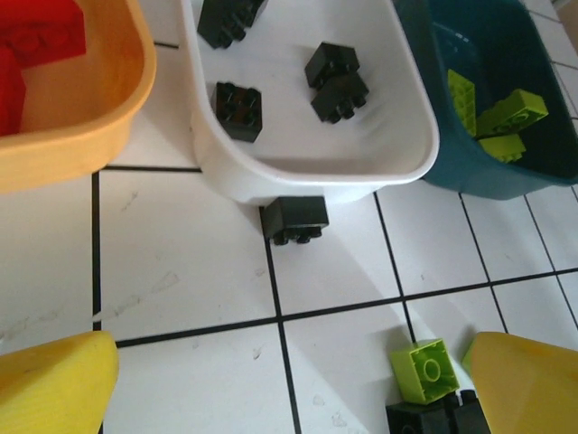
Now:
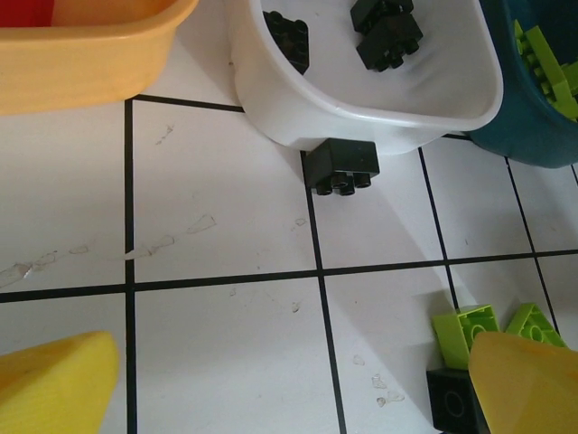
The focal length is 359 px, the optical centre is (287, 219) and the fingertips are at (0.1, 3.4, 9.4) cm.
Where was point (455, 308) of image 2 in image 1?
[412, 342]
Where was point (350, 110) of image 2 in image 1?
[292, 179]
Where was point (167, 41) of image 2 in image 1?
[126, 126]
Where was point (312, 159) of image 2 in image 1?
[268, 214]
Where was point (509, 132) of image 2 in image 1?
[454, 172]
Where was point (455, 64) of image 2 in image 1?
[398, 117]
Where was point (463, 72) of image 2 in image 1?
[405, 124]
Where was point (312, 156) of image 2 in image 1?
[269, 211]
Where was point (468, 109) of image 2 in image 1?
[406, 163]
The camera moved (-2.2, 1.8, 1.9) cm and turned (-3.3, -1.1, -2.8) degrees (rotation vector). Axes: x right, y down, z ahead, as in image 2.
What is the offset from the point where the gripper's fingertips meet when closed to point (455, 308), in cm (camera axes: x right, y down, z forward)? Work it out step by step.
Match in image 1: (412, 342)
Lens distortion: small
Without the rotation = (412, 342) rotated by (3.3, 1.1, 2.8) degrees = (412, 326)
Disparity in x = 412 − 455 = -43 px
Pixels from centre = 412 − 287 = 125 px
Depth = (focal length × move right − pixels from centre × move ahead) / disparity = (359 × (-2.2) − 125 × 1.9) / (-43) = (-789.8 − 237.5) / (-43) = -1027.3 / (-43) = 23.9 cm
Right of the camera ≈ 11.4 cm
Down from the camera ≈ 6.0 cm
Offset = (right, down, depth) − fingertips = (11.4, 6.0, 23.9) − (0.1, 3.4, 9.4) = (11.3, 2.6, 14.5) cm
If I closed now, would that point be between the fingertips? no
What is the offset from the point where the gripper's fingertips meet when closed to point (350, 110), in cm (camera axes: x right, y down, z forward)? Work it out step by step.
Match in image 1: (292, 179)
Lens distortion: small
Without the rotation = (292, 179) rotated by (3.3, 1.1, 2.8) degrees = (301, 158)
Disparity in x = 301 − 350 = -49 px
Pixels from centre = 301 − 287 = 14 px
Depth = (focal length × move right − pixels from centre × move ahead) / disparity = (359 × (-2.2) − 14 × 1.9) / (-49) = (-789.8 − 26.6) / (-49) = -816.4 / (-49) = 16.7 cm
Right of the camera = (x − centre x) × depth / focal length = (350 − 287) × 16.7 / 359 = 2.9 cm
Down from the camera = (y − centre y) × depth / focal length = (110 − 219) × 16.7 / 359 = -5.1 cm
Offset = (right, down, depth) − fingertips = (2.9, -5.1, 16.7) − (0.1, 3.4, 9.4) = (2.8, -8.5, 7.3) cm
If I closed now, would that point be between the fingertips? no
